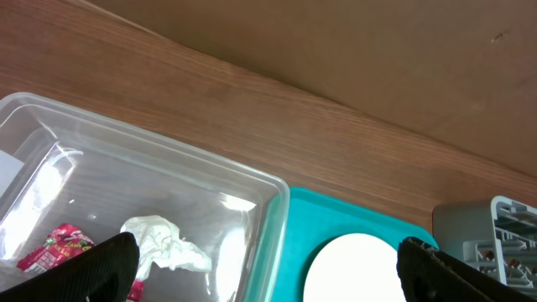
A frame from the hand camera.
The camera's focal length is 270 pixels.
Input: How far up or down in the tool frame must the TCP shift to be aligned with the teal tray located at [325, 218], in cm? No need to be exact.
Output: down: 21
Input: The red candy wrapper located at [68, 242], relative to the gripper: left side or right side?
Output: left
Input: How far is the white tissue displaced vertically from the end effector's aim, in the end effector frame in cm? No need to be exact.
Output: down: 17
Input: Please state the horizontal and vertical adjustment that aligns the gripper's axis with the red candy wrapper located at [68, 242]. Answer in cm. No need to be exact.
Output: left: 23, down: 15
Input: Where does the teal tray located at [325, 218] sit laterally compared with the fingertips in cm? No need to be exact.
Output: right: 9
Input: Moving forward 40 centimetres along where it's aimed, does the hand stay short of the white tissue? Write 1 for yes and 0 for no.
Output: 0
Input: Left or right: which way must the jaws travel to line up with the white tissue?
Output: left
